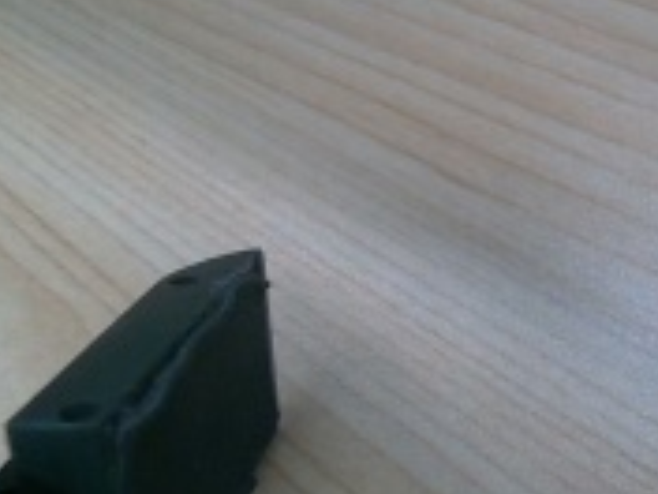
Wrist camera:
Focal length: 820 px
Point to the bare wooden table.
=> (555, 65)
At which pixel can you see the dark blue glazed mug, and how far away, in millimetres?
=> No dark blue glazed mug in view, so I can't say.
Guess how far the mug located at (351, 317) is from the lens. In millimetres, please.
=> I don't see the mug anywhere in the frame.
